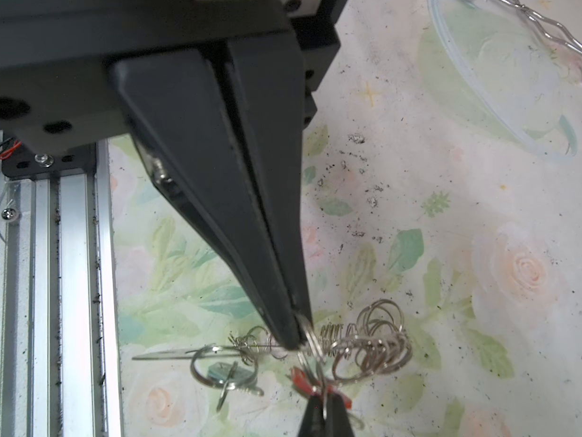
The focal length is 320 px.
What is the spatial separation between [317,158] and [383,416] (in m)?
0.232

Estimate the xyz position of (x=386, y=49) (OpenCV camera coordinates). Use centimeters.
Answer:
(12.0, -19.3, 38.6)

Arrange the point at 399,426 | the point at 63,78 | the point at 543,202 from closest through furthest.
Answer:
the point at 63,78
the point at 399,426
the point at 543,202

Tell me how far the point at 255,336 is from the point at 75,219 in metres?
0.187

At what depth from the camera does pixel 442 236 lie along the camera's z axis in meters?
0.307

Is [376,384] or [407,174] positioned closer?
[376,384]

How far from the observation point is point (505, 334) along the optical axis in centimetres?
27.6

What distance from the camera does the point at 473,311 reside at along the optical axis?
283mm

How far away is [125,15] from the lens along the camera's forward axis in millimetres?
76

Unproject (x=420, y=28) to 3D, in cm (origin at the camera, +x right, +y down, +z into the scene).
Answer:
(16.9, -22.8, 40.1)

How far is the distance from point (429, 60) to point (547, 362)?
1.103 feet

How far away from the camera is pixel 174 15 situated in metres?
0.079

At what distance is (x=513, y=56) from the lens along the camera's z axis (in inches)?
15.51

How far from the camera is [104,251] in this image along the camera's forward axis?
0.970ft

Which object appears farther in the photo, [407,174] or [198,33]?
[407,174]

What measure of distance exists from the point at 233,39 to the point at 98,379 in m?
0.279

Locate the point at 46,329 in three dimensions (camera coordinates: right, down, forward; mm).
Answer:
(-193, 83, 273)

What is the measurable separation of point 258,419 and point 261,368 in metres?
0.035

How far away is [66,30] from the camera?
0.072 m

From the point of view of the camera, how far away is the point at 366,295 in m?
0.285

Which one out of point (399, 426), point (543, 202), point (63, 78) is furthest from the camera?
point (543, 202)

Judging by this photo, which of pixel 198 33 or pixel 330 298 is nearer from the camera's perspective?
pixel 198 33

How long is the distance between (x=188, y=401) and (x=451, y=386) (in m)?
0.221
